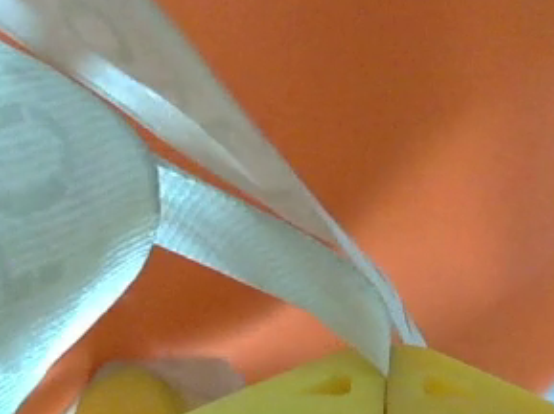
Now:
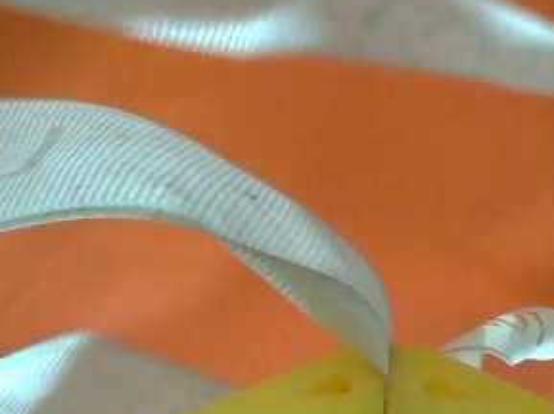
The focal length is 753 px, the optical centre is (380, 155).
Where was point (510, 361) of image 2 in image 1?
out of view
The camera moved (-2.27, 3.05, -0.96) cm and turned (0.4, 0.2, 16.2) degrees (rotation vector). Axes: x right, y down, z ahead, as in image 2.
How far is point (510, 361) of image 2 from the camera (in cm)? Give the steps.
Match in image 1: out of view, so can't triangulate
Estimated depth: about 21.2 cm
